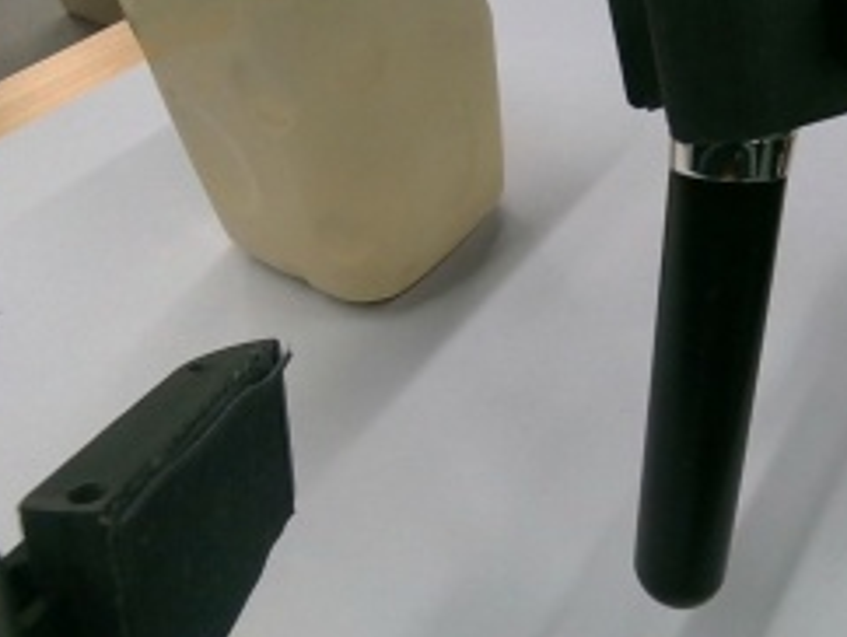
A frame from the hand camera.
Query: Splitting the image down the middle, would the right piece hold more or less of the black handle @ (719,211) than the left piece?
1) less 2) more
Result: 2)
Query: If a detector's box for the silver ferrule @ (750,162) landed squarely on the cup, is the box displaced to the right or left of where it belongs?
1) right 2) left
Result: 2)
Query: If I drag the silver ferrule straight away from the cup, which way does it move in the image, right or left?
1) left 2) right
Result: 2)
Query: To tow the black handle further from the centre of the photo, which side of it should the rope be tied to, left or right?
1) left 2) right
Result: 2)
